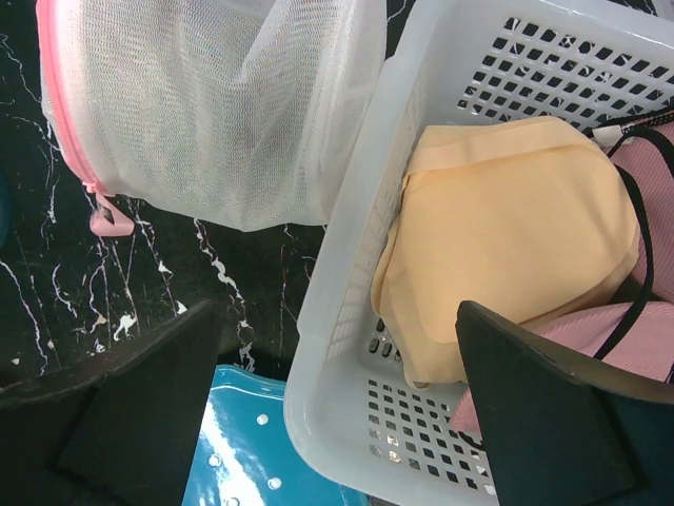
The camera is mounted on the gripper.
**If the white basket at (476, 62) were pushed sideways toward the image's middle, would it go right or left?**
left

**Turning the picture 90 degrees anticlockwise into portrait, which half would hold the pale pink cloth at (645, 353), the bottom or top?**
top

